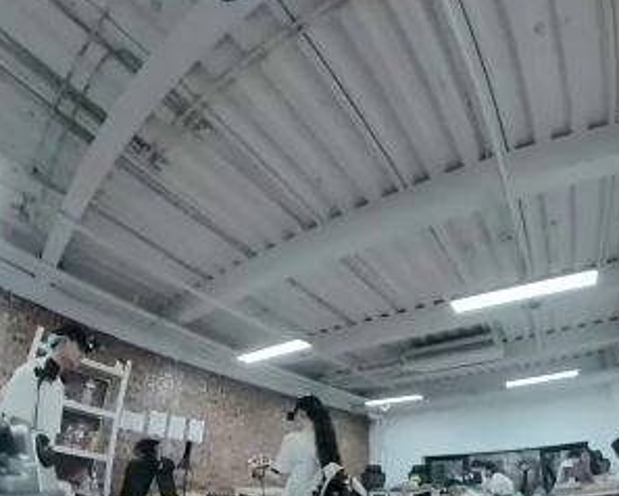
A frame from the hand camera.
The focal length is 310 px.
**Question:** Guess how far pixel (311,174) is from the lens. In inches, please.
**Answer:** 98.5 in

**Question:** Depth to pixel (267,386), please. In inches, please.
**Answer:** 195.8 in

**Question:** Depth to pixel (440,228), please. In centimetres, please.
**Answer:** 265.6 cm

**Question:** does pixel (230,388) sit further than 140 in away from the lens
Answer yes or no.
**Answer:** yes

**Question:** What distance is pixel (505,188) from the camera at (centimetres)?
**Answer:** 165.3 cm

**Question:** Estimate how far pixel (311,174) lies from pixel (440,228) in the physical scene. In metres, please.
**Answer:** 1.178 m

